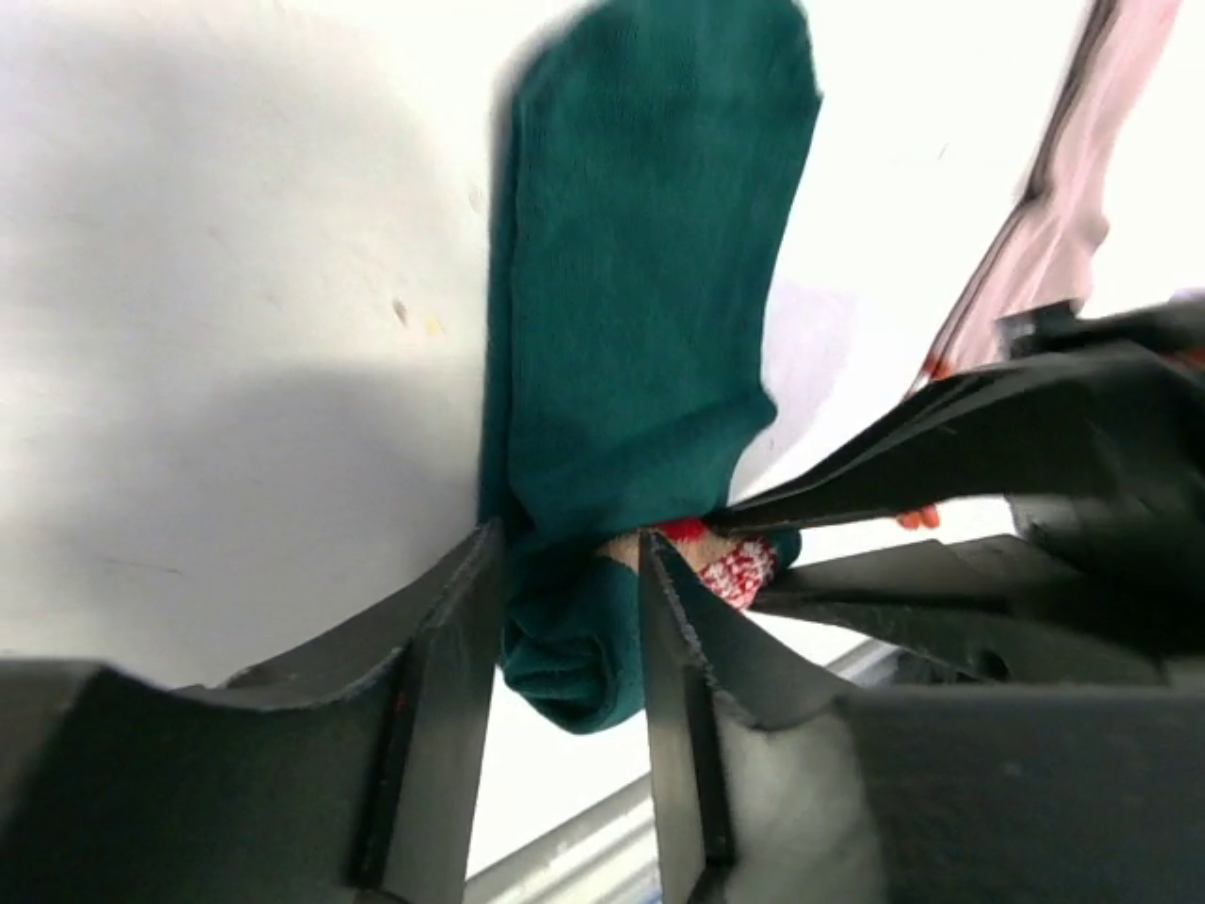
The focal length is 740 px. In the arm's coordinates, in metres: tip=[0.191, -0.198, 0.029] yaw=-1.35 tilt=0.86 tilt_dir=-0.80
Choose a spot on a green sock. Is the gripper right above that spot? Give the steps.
Green sock: pixel (641, 283)
Where the gripper would land: (520, 513)
Offset right in the picture ~ 0.038 m
Offset up in the picture ~ 0.044 m
Picture right, in the arm's axes = (cos(yaw), sin(yaw)) = (cos(-1.35), sin(-1.35)) = (0.219, -0.976)
Picture up, in the arm's axes = (-sin(yaw), cos(yaw)) = (0.976, 0.219)
Move = offset right * picture right + offset up * picture up = 0.038 * (0.219, -0.976) + 0.044 * (0.976, 0.219) = (0.051, -0.027) m
Goal = tip + move = (0.191, -0.198) + (0.051, -0.027) = (0.242, -0.225) m
Length of the move = sqrt(0.051**2 + (-0.027)**2) = 0.058 m
Lined up (within 0.02 m)? 0.058 >= 0.02, so no
